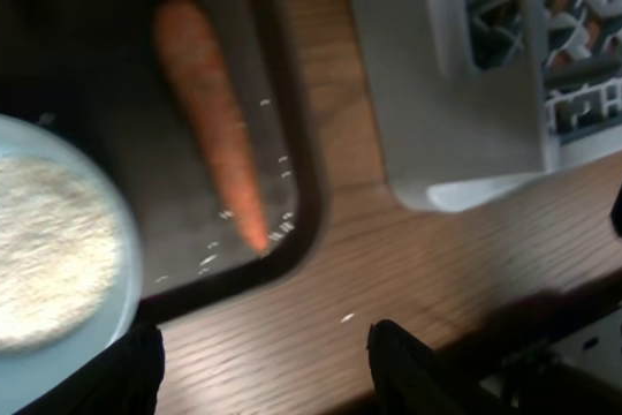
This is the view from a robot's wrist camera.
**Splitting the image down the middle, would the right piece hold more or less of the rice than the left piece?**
less

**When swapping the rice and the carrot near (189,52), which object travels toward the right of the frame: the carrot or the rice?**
the rice

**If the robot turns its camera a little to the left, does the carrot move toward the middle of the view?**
yes

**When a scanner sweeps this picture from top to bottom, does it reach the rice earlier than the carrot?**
no

